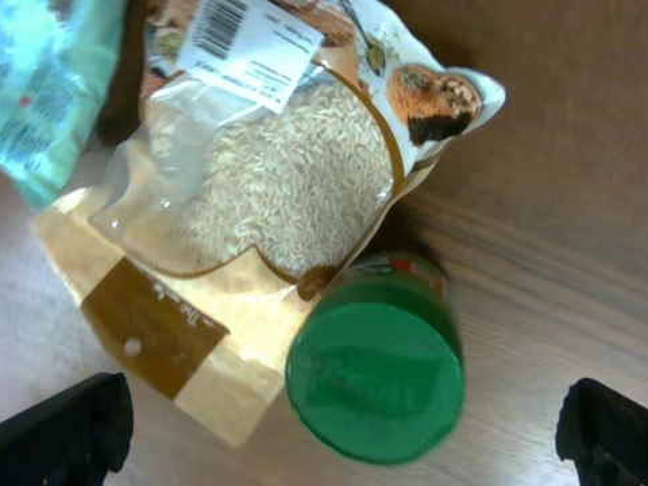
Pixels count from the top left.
> An arrow drawn on the photo from the pale teal packet at pixel [38, 47] to the ribbed green lid points which way horizontally, right or left?
right
> To approach the pale teal packet at pixel [38, 47] from the side away from the ribbed green lid, do I come in from the right or left, in the camera view?
left
